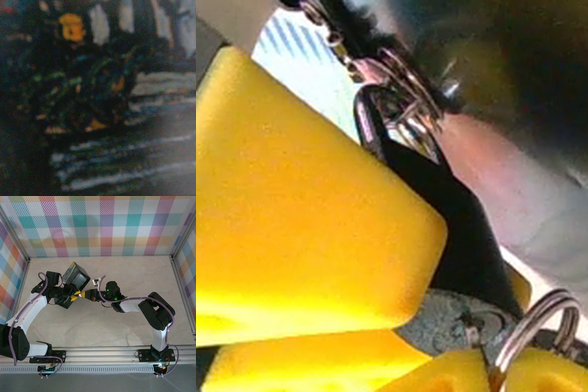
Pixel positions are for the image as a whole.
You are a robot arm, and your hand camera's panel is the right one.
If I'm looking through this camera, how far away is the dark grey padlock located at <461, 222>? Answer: 10.7 centimeters
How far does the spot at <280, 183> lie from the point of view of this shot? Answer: 9.5 centimeters
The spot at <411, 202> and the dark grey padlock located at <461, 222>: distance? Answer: 1.2 centimeters
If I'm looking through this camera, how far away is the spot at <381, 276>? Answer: 9.5 centimeters
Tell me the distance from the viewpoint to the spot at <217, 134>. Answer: 9.4 centimeters
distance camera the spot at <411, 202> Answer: 9.8 centimeters
